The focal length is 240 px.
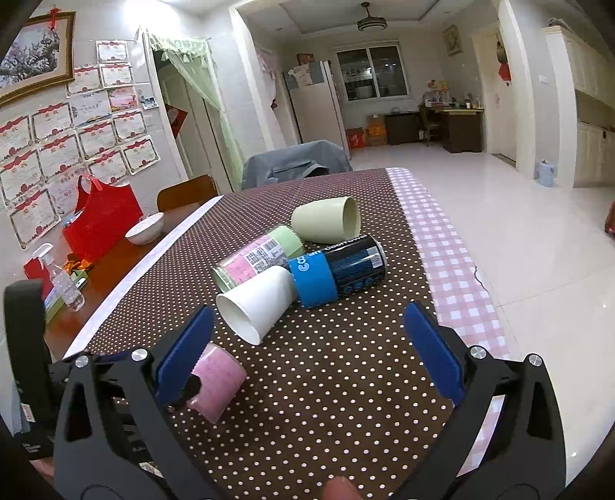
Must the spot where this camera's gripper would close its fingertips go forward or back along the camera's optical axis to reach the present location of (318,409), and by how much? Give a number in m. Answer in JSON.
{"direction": "forward", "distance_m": 0.049}

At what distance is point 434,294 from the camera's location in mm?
263

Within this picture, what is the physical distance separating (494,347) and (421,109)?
483.5 centimetres

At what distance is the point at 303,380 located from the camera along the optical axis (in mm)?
211

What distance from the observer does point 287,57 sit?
3.577 metres

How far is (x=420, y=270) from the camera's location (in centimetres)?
30.0

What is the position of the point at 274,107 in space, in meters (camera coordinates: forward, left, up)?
(2.600, 0.429, 1.616)

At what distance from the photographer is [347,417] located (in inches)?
6.50

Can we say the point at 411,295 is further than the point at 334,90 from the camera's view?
No

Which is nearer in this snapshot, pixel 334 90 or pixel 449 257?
pixel 449 257

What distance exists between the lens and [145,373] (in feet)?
0.190

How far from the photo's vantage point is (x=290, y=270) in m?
0.293

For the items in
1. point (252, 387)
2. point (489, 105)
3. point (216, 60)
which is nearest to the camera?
point (252, 387)

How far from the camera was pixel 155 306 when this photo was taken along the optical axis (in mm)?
371

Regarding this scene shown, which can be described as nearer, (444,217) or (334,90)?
(444,217)

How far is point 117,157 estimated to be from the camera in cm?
100.0

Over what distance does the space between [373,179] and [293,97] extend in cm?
350.8

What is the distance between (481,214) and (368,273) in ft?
6.303

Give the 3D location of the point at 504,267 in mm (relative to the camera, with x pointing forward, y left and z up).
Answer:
(1085, -1198, -182)

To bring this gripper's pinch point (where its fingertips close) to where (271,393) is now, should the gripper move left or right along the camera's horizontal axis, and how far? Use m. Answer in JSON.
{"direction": "left", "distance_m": 0.040}

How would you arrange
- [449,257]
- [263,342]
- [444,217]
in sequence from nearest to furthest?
[263,342] < [449,257] < [444,217]

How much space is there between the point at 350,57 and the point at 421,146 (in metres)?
2.402

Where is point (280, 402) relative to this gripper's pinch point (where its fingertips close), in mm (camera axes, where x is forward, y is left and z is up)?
(63, 29, -126)

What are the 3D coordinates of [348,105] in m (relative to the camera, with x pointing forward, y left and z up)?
(4.477, -0.835, 2.820)

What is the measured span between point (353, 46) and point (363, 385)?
5.471 meters

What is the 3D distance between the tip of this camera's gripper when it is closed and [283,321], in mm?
178

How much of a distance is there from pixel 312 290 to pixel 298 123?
3919 millimetres
